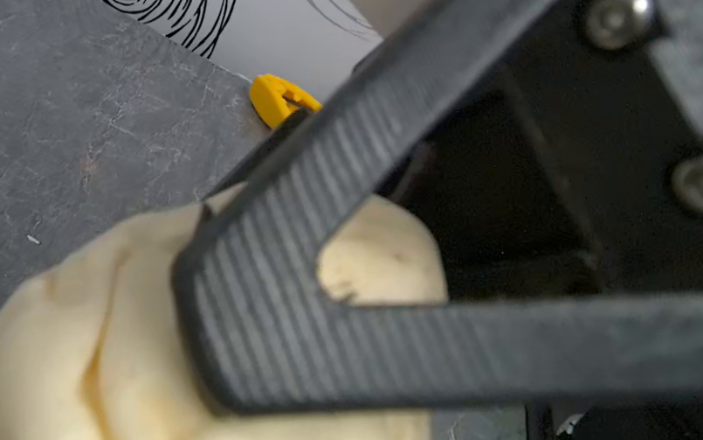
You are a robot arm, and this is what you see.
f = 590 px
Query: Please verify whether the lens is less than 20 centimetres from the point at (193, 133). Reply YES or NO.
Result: NO
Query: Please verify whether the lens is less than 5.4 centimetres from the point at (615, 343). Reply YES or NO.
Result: NO
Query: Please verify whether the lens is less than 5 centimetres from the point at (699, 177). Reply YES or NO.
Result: NO
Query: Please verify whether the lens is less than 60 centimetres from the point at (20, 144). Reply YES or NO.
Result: YES
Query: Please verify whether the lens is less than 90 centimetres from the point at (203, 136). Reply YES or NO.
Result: YES
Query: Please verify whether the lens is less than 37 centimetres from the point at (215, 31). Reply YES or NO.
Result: NO
